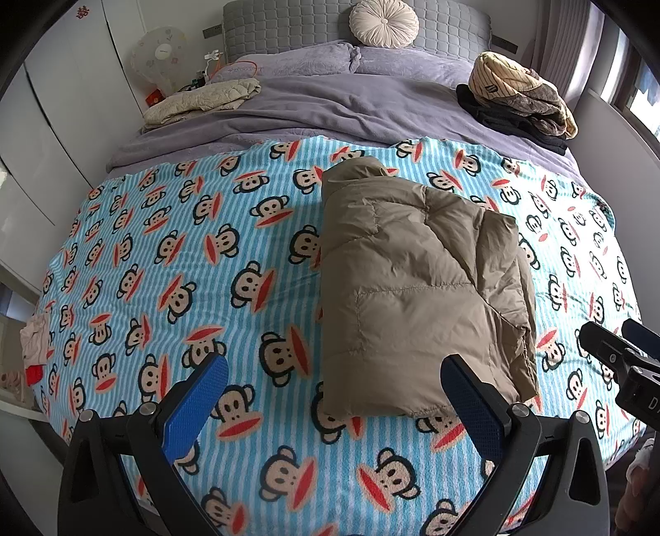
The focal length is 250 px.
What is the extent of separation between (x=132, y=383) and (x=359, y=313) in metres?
0.379

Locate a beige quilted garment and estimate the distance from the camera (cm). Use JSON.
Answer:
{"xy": [202, 101], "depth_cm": 62.6}

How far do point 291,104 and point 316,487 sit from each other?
0.900m

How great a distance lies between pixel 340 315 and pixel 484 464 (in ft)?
0.964

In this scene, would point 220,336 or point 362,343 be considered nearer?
point 362,343

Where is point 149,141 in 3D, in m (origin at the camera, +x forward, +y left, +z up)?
(0.613, 0.633, 0.486)

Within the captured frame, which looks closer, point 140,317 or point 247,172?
point 140,317

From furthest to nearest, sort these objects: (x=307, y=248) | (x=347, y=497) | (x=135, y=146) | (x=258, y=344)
1. (x=135, y=146)
2. (x=307, y=248)
3. (x=258, y=344)
4. (x=347, y=497)

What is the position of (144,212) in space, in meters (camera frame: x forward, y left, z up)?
(0.488, 0.467, 0.172)

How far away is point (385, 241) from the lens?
0.903ft

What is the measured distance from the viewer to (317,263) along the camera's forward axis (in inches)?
15.90

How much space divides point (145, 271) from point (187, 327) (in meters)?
0.175

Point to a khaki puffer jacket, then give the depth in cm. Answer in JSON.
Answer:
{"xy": [417, 284], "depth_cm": 25.9}

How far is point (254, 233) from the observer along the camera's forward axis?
0.434 metres

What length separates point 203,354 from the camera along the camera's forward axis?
32.8 cm

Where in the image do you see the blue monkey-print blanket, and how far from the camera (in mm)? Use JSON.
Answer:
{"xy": [173, 263], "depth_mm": 412}

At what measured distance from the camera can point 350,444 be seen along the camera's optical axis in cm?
27.2

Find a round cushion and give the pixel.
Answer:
[383, 20]

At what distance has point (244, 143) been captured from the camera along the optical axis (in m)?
0.582

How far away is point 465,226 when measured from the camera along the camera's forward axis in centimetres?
28.3

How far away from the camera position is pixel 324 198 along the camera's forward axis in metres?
0.386
